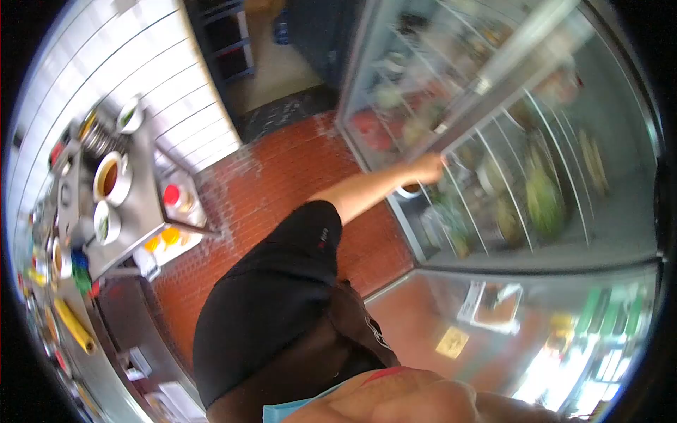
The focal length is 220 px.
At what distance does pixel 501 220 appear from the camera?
2.646 ft

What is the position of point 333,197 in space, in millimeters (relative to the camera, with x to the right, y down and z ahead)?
(-11, -15, 372)

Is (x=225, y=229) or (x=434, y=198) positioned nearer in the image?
(x=434, y=198)

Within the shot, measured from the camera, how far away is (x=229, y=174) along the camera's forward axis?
138.2cm

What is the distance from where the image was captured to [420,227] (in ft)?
4.417

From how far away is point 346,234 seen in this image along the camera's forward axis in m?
1.392

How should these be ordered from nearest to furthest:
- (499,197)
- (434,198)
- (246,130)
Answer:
1. (499,197)
2. (434,198)
3. (246,130)

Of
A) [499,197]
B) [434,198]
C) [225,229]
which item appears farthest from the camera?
[225,229]

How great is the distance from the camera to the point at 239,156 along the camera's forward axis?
1.414 m

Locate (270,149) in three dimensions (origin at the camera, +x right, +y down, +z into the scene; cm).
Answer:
(-49.6, -40.0, 146.5)

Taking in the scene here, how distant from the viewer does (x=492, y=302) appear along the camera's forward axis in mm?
982

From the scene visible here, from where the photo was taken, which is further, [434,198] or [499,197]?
[434,198]

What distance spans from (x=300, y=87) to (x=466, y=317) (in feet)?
6.547

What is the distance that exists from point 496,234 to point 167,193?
5.522 feet

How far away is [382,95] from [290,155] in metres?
0.756

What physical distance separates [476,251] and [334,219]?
0.975 m

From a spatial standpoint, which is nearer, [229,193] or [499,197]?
[499,197]

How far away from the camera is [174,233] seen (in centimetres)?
85.2

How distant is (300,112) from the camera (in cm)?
151.1

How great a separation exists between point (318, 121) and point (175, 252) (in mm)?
1294

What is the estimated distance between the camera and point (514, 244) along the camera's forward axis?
2.704 feet

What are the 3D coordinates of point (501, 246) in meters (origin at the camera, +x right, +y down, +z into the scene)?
(0.815, 0.203, 0.859)

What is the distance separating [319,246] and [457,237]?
97.8 centimetres
